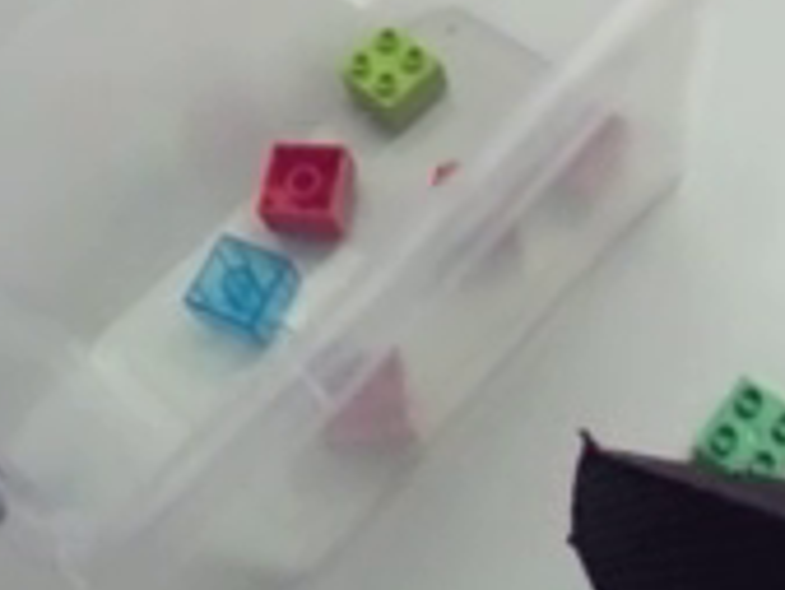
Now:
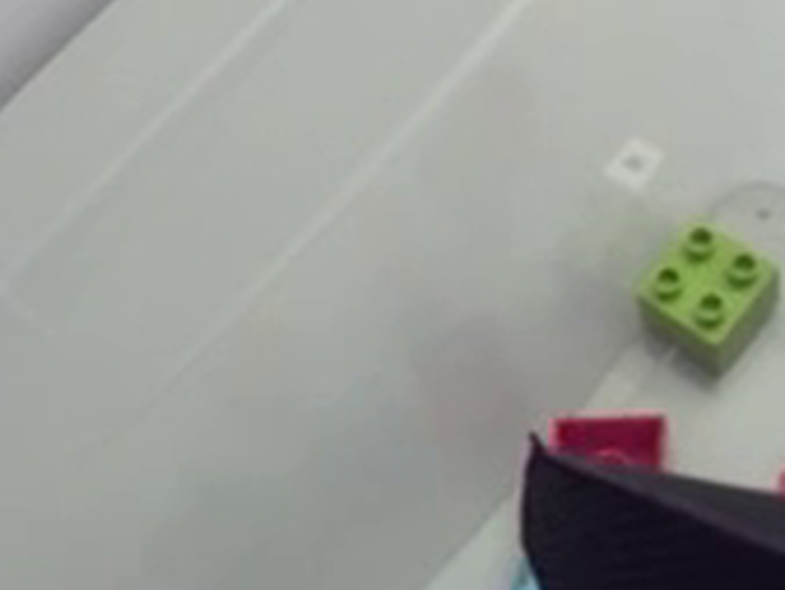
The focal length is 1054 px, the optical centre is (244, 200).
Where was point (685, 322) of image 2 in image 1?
[369, 91]
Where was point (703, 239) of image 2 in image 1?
[389, 36]
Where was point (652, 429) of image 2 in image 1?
[336, 155]
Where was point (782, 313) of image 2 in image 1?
[448, 93]
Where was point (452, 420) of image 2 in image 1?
[191, 132]
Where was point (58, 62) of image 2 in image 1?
out of view
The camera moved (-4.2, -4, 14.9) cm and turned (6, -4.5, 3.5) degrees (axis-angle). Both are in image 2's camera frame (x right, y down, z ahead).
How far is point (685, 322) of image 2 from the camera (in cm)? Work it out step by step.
Same point in image 1: (369, 91)
Lens distortion: too large to triangulate
Depth by eye ≈ 27.8 cm
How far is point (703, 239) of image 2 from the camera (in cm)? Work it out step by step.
Same point in image 1: (389, 36)
Lens distortion: too large to triangulate
Depth by eye ≈ 28.8 cm
